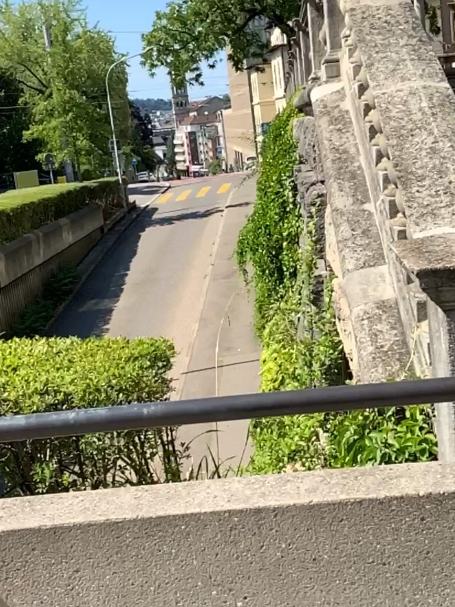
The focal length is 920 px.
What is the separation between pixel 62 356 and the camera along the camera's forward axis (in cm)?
305

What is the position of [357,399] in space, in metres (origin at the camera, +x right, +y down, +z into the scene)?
(0.22, 0.16, 1.54)

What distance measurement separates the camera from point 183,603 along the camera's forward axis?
2.01m

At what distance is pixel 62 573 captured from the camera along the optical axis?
6.60 feet

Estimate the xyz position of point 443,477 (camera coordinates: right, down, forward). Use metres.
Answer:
(0.46, 0.37, 1.97)

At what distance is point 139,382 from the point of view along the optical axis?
3039mm

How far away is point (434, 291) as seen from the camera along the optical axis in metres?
2.70

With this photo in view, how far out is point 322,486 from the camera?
1981 mm

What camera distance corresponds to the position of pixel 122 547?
1.99 metres

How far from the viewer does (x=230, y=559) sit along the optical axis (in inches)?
77.9

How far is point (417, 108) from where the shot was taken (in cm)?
374
